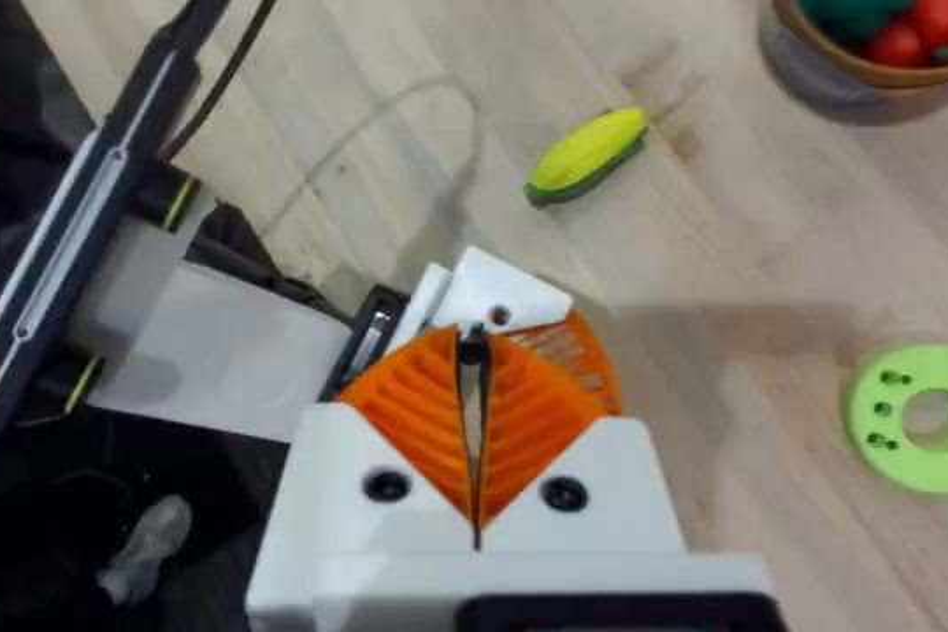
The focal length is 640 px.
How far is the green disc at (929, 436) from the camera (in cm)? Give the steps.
Actual span ~ 8.7 cm
Endpoints: (929, 344), (929, 492)
Span in the image = 492 - 344 = 148 px
Distance = focal length * actual span / span in the image = 640 * 8.7 / 148 = 37.6 cm
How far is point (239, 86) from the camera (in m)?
0.51
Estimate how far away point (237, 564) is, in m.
1.62
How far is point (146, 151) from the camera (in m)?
0.18
